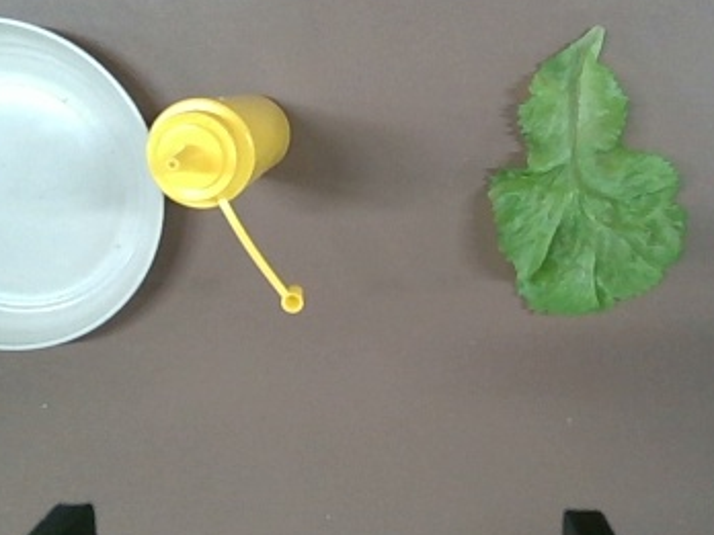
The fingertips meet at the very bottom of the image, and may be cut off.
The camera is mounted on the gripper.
The side of the gripper that the yellow squeeze bottle is on is the left.
Straight-line range from the fingertips to the green lettuce leaf: 34.5 cm.
From the viewpoint of this photo, the yellow squeeze bottle is 33.1 cm away.
